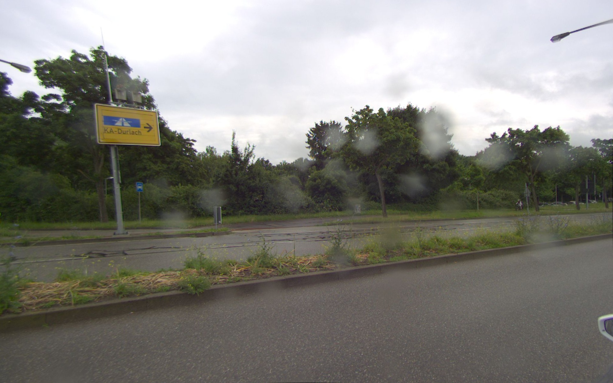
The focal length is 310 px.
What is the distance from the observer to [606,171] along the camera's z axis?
51571 millimetres

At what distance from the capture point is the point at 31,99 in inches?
818

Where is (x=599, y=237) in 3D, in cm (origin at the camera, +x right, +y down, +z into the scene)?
(1009, 146, 1092)

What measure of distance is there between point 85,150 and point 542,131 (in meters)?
45.4

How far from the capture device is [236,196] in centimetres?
2726

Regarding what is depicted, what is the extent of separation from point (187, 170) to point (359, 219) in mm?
22777

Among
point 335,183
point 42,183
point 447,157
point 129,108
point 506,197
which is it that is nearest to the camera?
point 129,108

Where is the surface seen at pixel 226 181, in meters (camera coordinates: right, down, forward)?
(-7.11, -1.06, 27.01)

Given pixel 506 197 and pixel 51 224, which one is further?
pixel 506 197

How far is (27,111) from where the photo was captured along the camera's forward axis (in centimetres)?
2082

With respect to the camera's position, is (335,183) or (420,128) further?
(420,128)

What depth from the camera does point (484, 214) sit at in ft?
97.0

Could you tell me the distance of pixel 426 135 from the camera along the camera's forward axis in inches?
1396

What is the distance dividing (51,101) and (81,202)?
282 inches

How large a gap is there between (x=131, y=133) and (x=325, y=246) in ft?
32.4

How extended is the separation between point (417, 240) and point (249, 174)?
22.2 m

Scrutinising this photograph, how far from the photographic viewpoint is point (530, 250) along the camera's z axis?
8.31 metres

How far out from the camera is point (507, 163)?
36.4m

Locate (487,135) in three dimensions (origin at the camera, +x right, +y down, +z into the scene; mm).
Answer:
(23142, -7305, 40777)

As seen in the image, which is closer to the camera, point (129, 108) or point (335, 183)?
point (129, 108)

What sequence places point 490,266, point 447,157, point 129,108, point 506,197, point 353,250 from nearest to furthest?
point 353,250 → point 490,266 → point 129,108 → point 447,157 → point 506,197

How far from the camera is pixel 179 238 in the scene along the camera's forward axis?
37.1 ft

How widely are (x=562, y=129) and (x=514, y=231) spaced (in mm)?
35730
